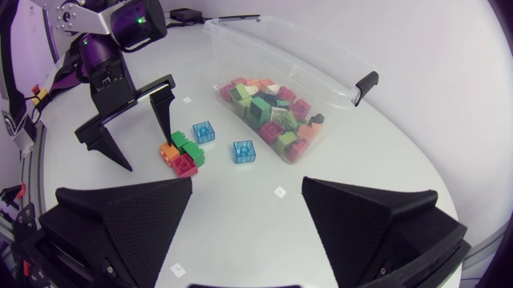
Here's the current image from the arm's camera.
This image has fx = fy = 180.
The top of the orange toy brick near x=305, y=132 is 10 centimeters above the tabletop.
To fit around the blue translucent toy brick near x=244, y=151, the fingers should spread 3 centimeters.
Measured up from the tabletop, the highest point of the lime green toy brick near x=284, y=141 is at 7 centimeters.
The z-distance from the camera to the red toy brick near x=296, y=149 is 28 centimeters.
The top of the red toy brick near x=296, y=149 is 7 centimeters above the tabletop.
